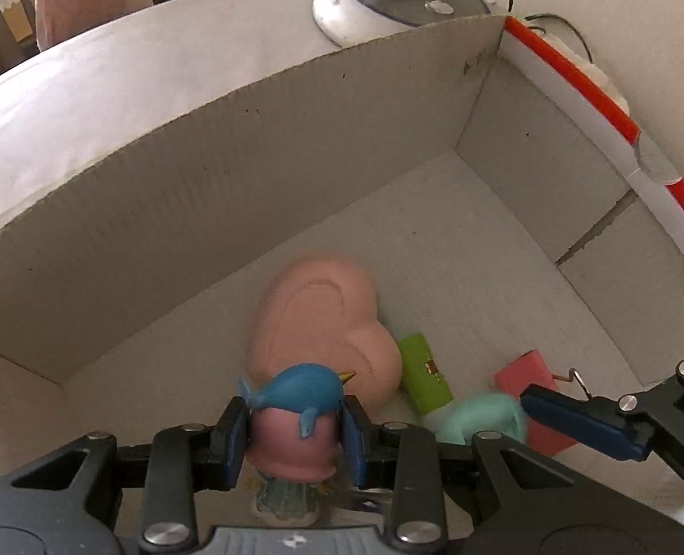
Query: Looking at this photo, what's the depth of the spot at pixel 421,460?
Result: 0.085 m
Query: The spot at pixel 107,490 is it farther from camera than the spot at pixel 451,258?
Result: no
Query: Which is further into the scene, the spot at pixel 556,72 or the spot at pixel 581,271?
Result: the spot at pixel 581,271
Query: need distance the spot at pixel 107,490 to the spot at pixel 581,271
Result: 0.246 m
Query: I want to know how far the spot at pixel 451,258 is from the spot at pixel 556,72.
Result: 0.115 m
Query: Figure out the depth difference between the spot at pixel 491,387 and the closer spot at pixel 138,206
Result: 0.072 m
